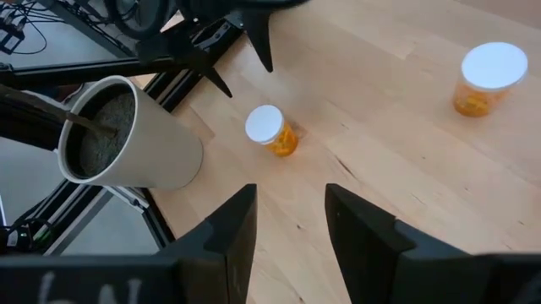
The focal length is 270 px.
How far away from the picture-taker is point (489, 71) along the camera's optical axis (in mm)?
228

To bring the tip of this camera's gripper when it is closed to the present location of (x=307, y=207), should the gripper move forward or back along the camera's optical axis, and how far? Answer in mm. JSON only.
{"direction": "forward", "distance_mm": 209}

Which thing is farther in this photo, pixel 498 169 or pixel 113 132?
pixel 113 132

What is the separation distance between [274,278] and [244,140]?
0.182 meters

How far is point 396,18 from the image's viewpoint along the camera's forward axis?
13.72 inches

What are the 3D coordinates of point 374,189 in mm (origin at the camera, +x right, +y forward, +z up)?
(110, 294, -40)

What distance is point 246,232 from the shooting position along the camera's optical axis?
82mm

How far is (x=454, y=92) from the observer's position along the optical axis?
0.287 meters

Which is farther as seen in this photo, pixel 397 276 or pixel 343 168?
pixel 343 168

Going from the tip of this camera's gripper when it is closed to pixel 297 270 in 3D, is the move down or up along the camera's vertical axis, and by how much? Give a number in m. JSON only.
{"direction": "down", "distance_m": 0.111}

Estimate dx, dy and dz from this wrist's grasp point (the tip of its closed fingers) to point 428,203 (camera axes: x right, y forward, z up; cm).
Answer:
(14.4, 16.0, -3.1)

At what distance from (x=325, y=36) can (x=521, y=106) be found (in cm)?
23.9

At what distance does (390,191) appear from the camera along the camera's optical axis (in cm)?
28.7

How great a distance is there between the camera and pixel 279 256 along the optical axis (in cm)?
31.3

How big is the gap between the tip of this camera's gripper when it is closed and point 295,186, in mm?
225

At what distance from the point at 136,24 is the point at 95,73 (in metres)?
0.181

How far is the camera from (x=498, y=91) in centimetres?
22.9

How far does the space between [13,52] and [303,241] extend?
94.97 inches

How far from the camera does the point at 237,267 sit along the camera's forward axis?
0.074m

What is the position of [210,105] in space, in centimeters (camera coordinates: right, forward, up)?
(-9.9, 43.8, 7.7)

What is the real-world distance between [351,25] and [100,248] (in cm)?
52.8

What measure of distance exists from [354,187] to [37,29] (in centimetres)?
250.1

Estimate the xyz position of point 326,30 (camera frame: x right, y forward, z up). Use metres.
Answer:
(0.077, 0.389, 0.175)

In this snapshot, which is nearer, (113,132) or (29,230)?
(113,132)

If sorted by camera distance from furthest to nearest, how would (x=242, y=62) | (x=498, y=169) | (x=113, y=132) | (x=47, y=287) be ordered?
(x=242, y=62) > (x=113, y=132) > (x=498, y=169) > (x=47, y=287)

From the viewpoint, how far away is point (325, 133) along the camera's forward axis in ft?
1.113

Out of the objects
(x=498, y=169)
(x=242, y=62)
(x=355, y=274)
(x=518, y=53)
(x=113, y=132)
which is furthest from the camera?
(x=242, y=62)
